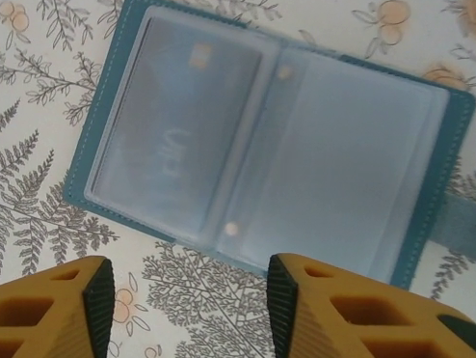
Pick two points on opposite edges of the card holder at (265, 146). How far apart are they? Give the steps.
Actual size ≈ 15.9 cm
Edges: (93, 98), (440, 207)
Size in pixels = √((440 − 93)² + (207 − 98)²) = 364 px
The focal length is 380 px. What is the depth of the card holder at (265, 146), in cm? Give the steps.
Distance = focal length × actual size ÷ size in pixels = 380 × 15.9 ÷ 364 = 16.6 cm
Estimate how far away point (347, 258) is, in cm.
16.1
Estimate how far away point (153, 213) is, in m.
0.166
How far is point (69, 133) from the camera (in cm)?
18.5
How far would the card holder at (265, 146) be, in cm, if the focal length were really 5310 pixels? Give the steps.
Distance = focal length × actual size ÷ size in pixels = 5310 × 15.9 ÷ 364 = 231.9 cm
